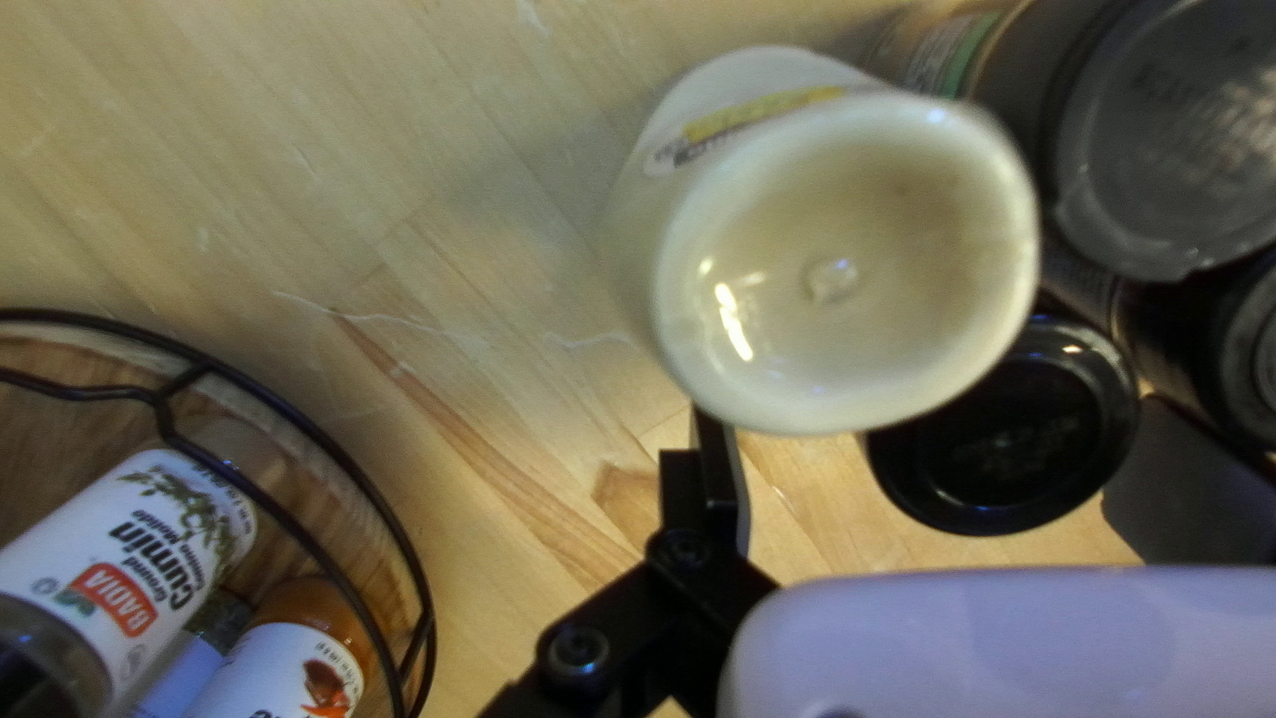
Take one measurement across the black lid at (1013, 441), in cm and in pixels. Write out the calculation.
Physical span ≈ 4.3 cm
Edges: (908, 515), (1124, 363)
Apparent span = √((1124 − 908)² + (515 − 363)²) = 264 px
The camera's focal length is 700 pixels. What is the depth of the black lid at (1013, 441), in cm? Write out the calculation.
Distance = focal length × physical span ÷ apparent span = 700 × 4.3 ÷ 264 = 11.4 cm
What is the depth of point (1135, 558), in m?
0.254
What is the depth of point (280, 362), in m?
0.238
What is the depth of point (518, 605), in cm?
27.8
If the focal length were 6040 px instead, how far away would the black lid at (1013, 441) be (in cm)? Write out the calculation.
Distance = focal length × physical span ÷ apparent span = 6040 × 4.3 ÷ 264 = 98.4 cm
